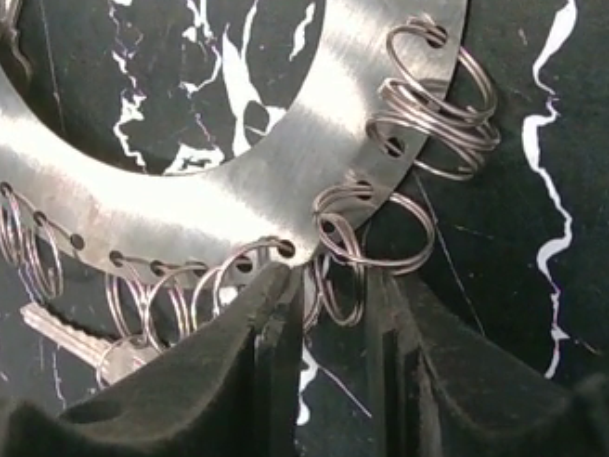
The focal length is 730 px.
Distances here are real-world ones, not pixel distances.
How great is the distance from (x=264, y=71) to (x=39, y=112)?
65mm

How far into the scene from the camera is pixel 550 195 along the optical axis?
133 mm

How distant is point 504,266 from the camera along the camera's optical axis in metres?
0.142

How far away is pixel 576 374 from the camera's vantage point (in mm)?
141

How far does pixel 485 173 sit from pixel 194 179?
65mm

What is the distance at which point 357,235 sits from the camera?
15.3cm

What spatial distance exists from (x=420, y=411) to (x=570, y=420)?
47 mm

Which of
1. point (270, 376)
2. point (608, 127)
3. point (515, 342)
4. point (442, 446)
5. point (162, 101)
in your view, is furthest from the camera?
point (162, 101)

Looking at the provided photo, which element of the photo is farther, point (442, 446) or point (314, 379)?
point (314, 379)

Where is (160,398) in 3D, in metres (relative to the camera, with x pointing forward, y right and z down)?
(0.081, -0.015, 0.018)

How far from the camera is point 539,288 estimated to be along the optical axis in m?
0.140

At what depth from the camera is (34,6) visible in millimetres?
174

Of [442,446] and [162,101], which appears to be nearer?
[442,446]

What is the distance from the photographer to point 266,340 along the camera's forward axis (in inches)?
4.01

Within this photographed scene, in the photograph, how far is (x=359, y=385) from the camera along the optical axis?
0.165 meters

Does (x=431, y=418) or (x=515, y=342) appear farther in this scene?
(x=515, y=342)

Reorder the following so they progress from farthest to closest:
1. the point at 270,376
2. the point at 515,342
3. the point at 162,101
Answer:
the point at 162,101 → the point at 515,342 → the point at 270,376

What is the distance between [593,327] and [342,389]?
0.058 metres

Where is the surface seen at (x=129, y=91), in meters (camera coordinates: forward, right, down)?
(0.169, -0.040, -0.032)

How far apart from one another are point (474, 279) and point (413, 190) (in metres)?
0.022

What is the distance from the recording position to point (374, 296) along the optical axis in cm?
14.4

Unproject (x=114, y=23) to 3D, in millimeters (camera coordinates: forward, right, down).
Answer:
(165, -43, -47)

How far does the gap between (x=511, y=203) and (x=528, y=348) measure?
0.030 m
